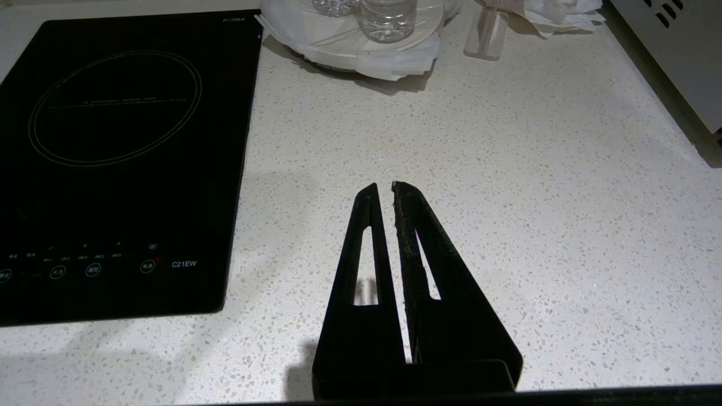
Q1. Work out how far the counter near 507,170 is from the spot at 603,179. (Unit: metres) Return JSON.
A1. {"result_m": 0.092}

Q2. Work out how far the spot at 170,378 is from the spot at 427,107. (Unit: metres) Return JSON.
A2. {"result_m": 0.348}

Q3. Work out how far the spot at 685,117 is from the spot at 277,145. (Unit: metres) Return JSON.
A3. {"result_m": 0.440}

Q4. Work out how far the spot at 581,375 is from the spot at 647,359. (Unit: metres) Return JSON.
A4. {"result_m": 0.052}

Q5. In this picture, how far from the camera is the counter near 507,170, in metres? Return JSON.
A5. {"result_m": 0.358}

Q6. So how far away from us is the spot at 277,145 in this picture, in metres? Return JSON.
A6. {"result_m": 0.380}

